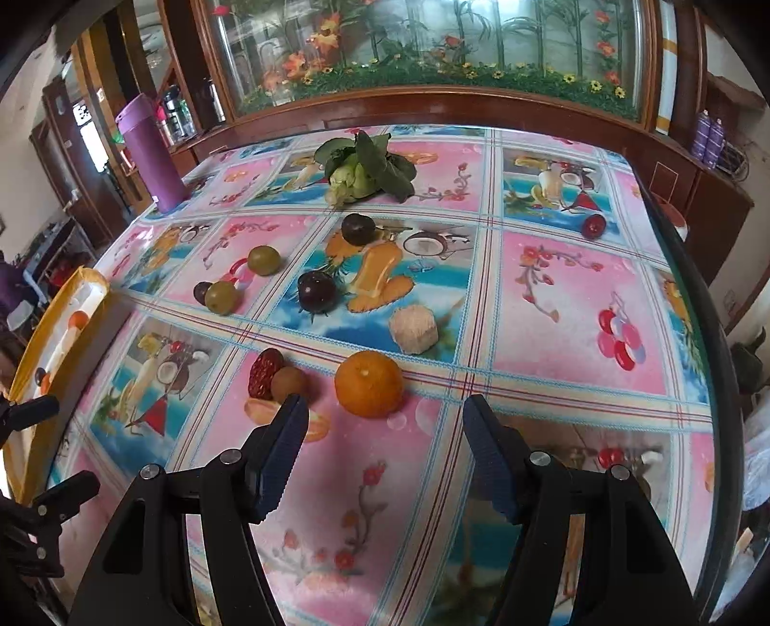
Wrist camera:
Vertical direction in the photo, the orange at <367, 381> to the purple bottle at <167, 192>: up.
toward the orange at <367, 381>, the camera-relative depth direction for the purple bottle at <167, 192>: closer
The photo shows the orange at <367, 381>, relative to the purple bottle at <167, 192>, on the right.
